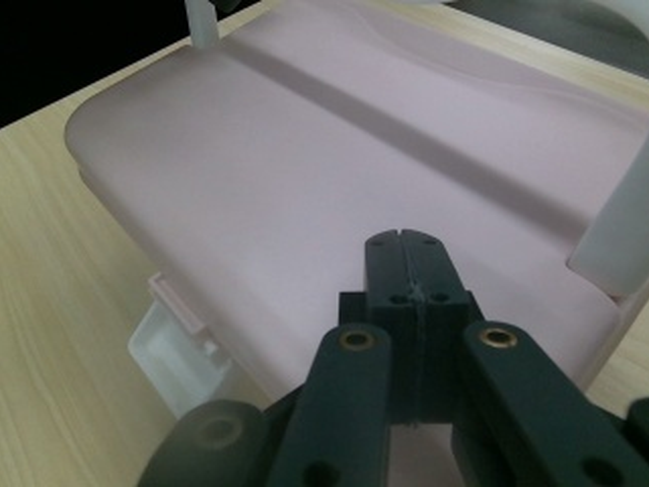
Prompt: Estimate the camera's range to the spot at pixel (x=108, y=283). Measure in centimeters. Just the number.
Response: 33.1

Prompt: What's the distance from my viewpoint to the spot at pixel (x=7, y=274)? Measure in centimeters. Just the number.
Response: 35.2

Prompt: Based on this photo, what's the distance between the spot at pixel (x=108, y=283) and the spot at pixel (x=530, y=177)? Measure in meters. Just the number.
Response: 0.303

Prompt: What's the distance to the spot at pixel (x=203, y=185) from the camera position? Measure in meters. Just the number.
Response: 0.139

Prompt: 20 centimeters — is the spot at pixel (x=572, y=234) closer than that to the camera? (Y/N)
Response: Y

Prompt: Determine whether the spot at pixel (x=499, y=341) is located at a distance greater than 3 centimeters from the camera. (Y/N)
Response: Y

